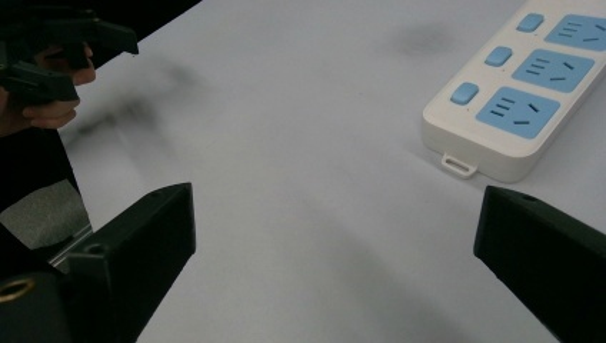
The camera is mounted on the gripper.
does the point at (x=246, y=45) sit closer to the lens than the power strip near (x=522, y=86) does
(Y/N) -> N
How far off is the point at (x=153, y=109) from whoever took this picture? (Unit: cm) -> 37.8 centimetres
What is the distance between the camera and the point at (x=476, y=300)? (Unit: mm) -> 163 millimetres
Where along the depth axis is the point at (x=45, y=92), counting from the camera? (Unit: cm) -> 25.2 centimetres
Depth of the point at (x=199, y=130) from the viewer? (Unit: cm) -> 32.4 centimetres
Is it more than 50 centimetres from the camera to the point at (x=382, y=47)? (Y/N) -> N
